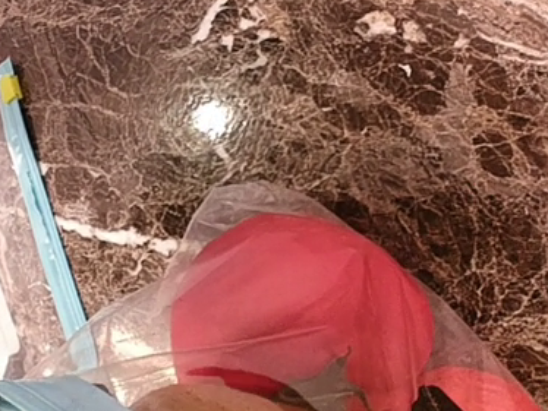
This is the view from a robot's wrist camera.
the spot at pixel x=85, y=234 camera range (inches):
8.6
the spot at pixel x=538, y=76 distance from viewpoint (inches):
6.9
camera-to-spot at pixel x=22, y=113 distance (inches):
9.1
